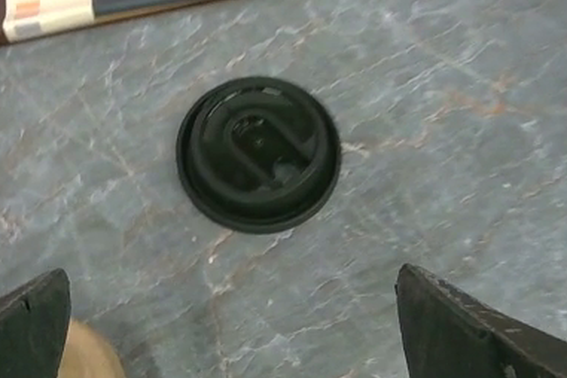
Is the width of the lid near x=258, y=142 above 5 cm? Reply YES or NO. YES
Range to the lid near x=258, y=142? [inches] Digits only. 12.0
